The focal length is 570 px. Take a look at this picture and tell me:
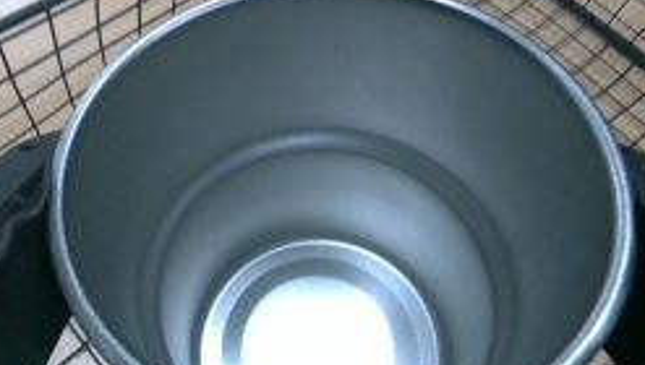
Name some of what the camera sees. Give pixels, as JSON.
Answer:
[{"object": "shiny steel cup", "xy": [335, 235]}]

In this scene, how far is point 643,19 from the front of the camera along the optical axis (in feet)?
0.893

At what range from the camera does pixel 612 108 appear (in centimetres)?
24.6

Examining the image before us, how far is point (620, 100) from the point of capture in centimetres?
24.8

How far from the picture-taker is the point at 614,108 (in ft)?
0.806

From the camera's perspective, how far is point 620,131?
241 mm

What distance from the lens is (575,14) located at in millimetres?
266

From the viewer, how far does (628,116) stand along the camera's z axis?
245 millimetres
